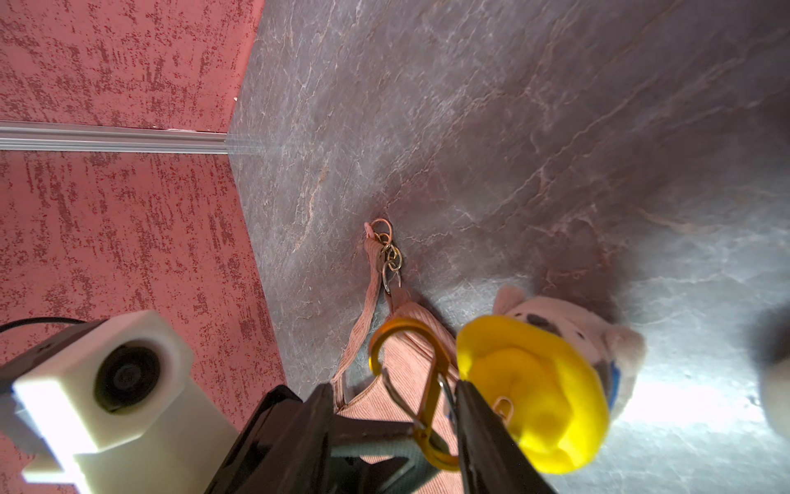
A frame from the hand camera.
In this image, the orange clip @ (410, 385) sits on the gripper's right.
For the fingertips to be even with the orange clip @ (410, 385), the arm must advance 0.113 meters.
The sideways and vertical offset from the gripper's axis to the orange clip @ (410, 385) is 0.018 meters right and 0.139 meters down.
